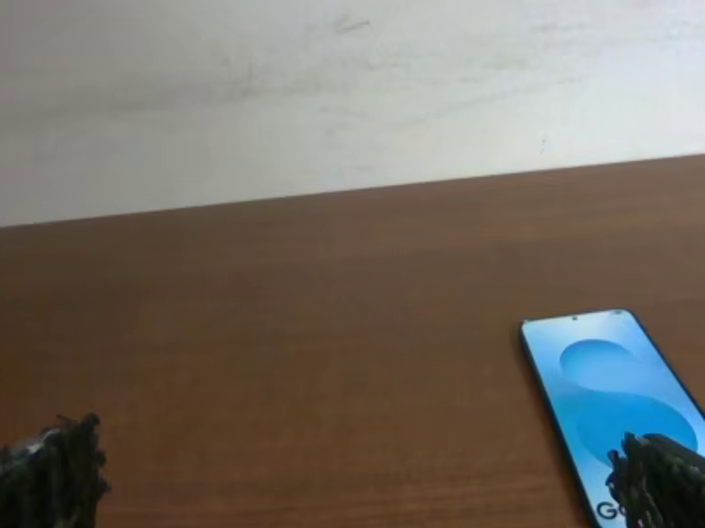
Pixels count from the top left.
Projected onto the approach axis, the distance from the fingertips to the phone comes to 7.3 inches.
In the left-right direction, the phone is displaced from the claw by 5.5 inches to the right.
